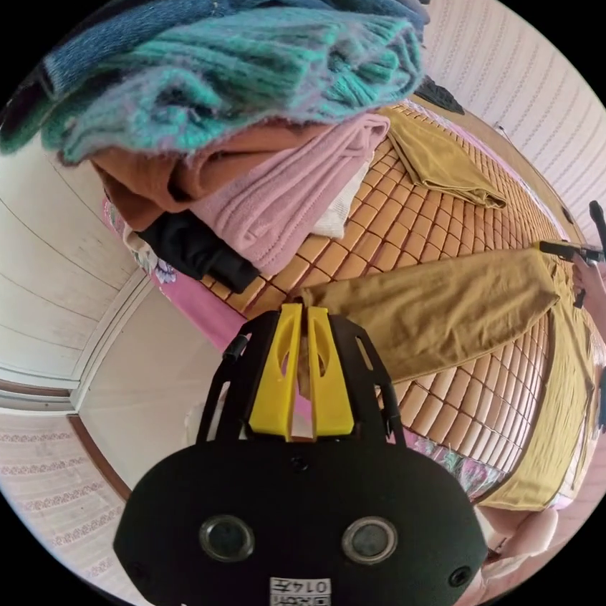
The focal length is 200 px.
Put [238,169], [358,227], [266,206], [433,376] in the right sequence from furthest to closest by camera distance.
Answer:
1. [358,227]
2. [433,376]
3. [266,206]
4. [238,169]

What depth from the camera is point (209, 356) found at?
0.705 meters

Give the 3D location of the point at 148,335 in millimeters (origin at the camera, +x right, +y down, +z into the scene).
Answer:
(-666, 139, 717)

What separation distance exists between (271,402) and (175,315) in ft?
2.817

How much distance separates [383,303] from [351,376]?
0.129 meters

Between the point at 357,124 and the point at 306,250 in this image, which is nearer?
the point at 357,124

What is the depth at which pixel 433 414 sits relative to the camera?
0.163 meters

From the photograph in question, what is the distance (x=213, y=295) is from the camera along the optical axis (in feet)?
0.652

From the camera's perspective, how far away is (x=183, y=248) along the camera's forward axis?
0.424 ft

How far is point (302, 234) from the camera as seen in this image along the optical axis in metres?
0.165

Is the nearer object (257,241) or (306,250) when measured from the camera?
(257,241)

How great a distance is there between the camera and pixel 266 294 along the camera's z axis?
7.74 inches

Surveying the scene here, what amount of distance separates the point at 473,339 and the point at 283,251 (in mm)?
221

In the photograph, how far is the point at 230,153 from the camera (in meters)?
0.072

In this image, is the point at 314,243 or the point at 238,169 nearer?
the point at 238,169

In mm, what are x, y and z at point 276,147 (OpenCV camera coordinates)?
(-14, -82, 88)

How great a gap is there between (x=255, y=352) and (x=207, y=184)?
74 millimetres

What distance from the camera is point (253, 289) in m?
0.197

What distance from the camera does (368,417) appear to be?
61mm

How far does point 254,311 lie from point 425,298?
176mm

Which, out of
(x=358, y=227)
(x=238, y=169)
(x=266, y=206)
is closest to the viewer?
(x=238, y=169)

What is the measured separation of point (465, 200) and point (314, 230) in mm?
315

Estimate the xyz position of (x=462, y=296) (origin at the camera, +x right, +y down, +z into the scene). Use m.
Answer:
(0.182, -0.007, 0.188)
